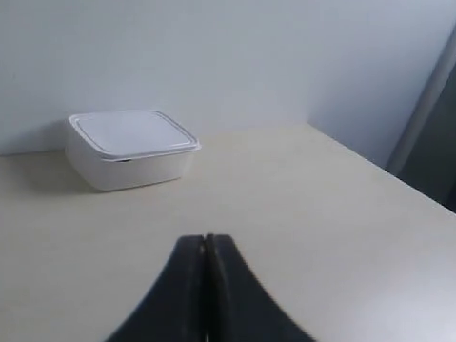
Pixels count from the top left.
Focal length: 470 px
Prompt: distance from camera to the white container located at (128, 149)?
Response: 662 mm

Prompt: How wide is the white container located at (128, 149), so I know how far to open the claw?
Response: 203 mm

